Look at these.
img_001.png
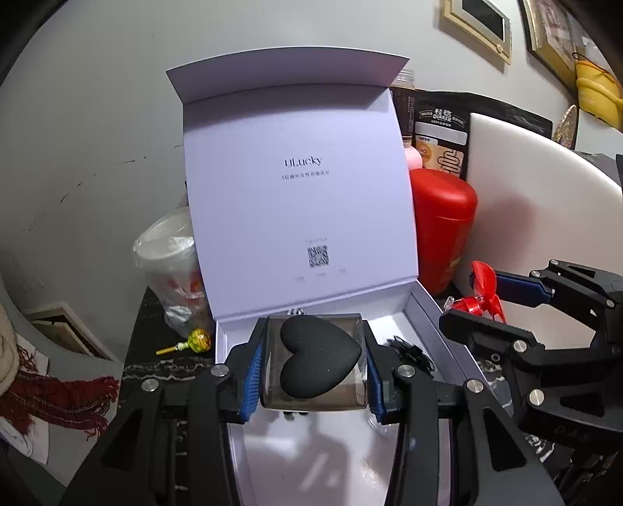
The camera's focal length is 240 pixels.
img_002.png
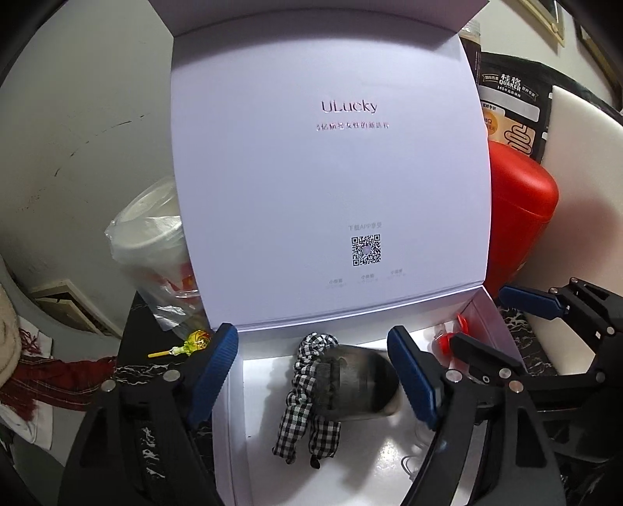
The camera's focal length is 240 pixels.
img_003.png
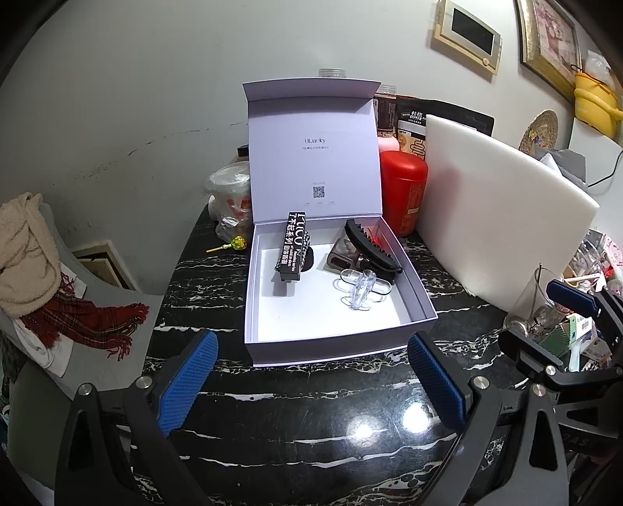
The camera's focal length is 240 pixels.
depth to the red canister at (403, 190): 38.4 cm
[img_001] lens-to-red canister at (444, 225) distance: 22.7 cm
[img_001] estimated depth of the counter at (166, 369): 23.2 cm
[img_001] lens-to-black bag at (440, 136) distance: 27.7 cm
